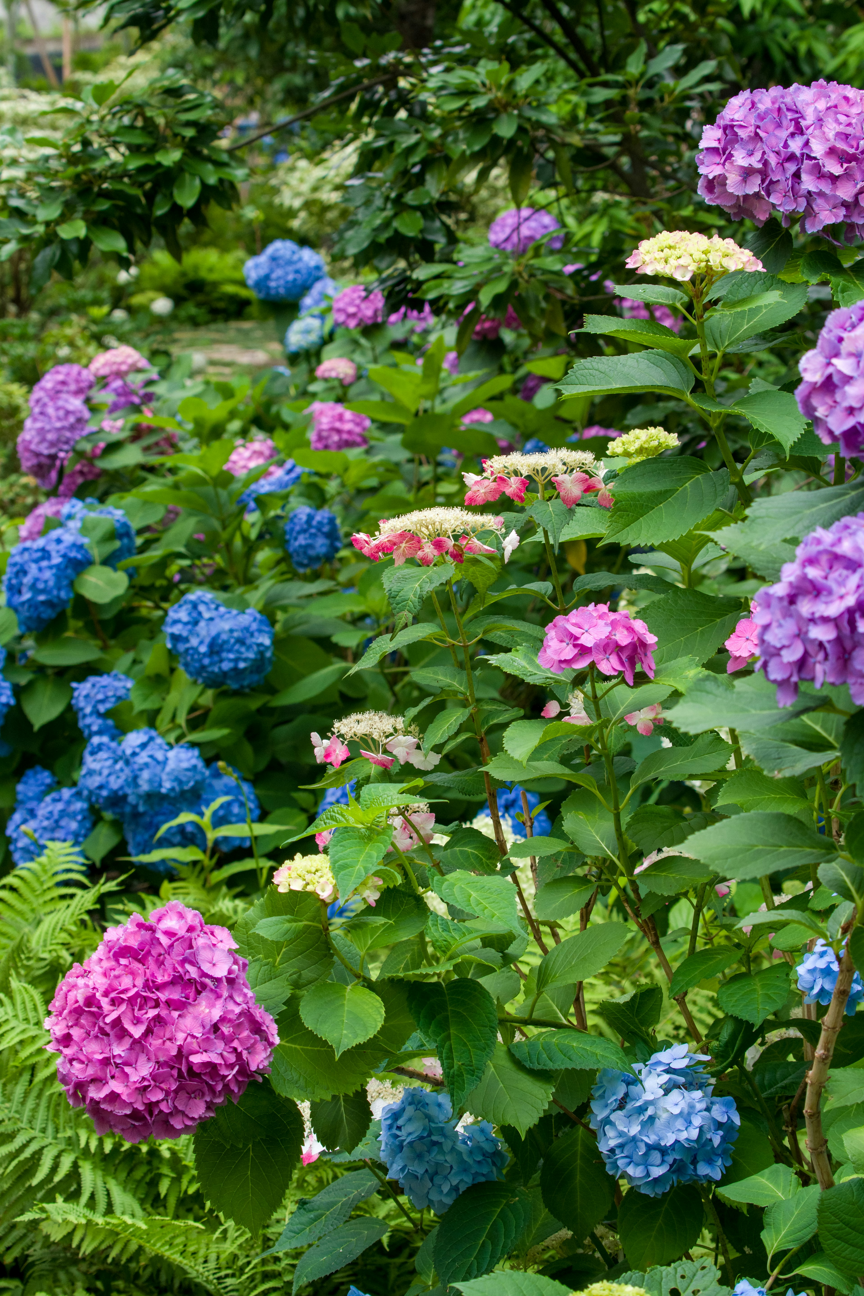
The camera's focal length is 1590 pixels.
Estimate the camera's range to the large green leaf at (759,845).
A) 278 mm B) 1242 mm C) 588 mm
B

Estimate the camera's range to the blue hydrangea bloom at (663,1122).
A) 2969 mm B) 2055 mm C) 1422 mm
C

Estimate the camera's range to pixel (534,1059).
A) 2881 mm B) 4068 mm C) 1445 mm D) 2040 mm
C

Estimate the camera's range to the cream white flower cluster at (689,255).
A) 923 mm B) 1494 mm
B

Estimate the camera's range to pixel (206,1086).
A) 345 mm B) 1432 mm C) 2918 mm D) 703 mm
B

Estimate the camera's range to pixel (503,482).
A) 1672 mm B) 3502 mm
A

